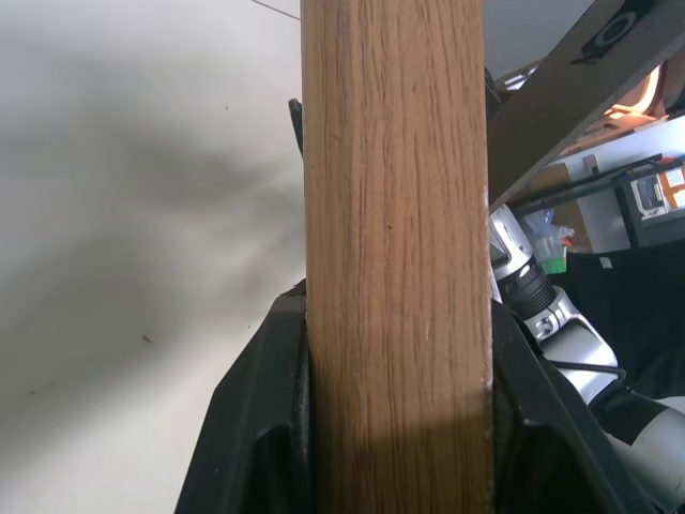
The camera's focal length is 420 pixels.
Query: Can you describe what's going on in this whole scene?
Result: A close-up view from a gripper shows a wooden piece with visible grain running up the middle, between dark gripper fingers. A pale, slightly marked surface fills the left side. On the right are a silver and black robot arm, a dark slanted bar and a cluttered room in the background.
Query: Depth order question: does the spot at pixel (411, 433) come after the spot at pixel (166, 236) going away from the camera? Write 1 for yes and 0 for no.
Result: 0
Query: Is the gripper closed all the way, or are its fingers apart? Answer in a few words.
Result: Apart, around a wooden piece
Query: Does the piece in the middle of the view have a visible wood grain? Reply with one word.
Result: Yes
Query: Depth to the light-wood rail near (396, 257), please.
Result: 2.7 inches
